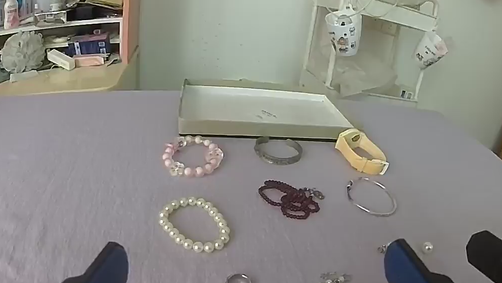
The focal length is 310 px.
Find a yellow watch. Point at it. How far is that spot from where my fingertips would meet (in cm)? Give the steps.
Where the fingertips would meet: pixel (257, 240), depth: about 13.1 cm
Yellow watch: pixel (360, 145), depth: about 46.4 cm
Ahead = object depth - fingertip depth = 46.4 - 13.1 = 33.3 cm
Right of the fingertips: about 16.0 cm
Down from the fingertips: about -5.6 cm
Total distance = sqrt(ahead^2 + right^2 + down^2) = sqrt(33.3^2 + 16.0^2 + (-5.6)^2) = 37.4 cm
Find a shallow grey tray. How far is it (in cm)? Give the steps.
Location: (260, 113)
Edge pixels: (179, 107), (347, 119)
Span in the image = sqrt((347 - 179)^2 + (119 - 107)^2) = 168 px
Physical span: about 30.5 cm
Depth = focal length * physical span / span in the image = 310 * 30.5 / 168 = 56.3 cm
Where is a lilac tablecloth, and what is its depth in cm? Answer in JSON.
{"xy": [8, 193], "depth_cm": 27.2}
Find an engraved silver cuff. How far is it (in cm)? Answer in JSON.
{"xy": [278, 150], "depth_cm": 44.1}
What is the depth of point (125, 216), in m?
0.288
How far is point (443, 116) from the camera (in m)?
0.741
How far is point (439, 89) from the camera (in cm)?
134.7
